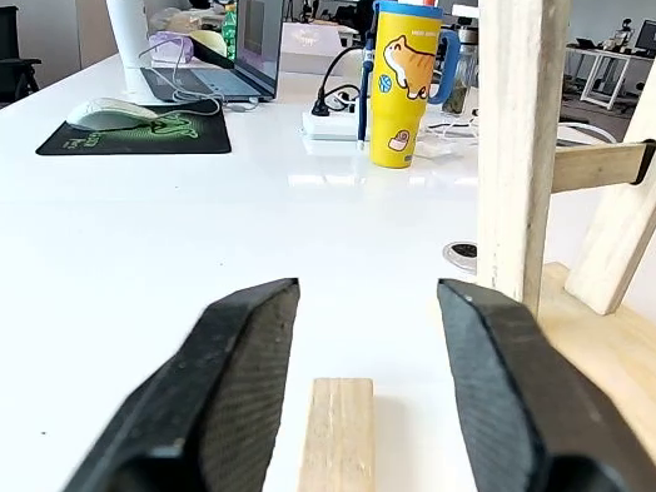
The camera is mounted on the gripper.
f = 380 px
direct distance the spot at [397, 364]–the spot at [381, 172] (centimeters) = 35.9
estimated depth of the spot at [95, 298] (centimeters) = 29.1
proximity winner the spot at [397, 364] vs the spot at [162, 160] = spot at [397, 364]
